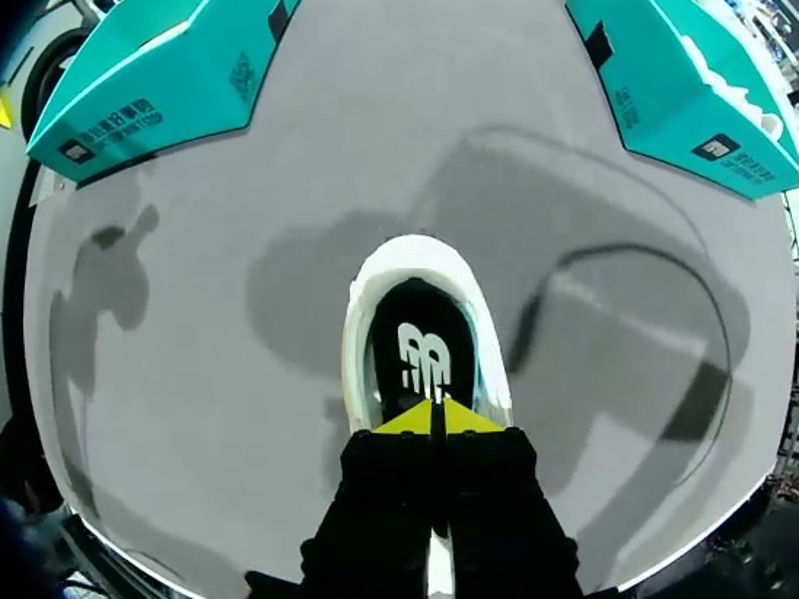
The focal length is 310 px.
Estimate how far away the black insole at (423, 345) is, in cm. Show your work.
Physical size ≈ 5.1 cm
Opposite edges: (374, 353), (473, 337)
Size in the image = √((473 - 374)² + (353 - 337)²) = 100 px
Distance = focal length × physical size / size in the image = 310 × 5.1 / 100 = 15.8 cm
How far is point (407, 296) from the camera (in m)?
0.140
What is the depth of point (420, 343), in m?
0.156
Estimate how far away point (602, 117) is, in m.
0.277
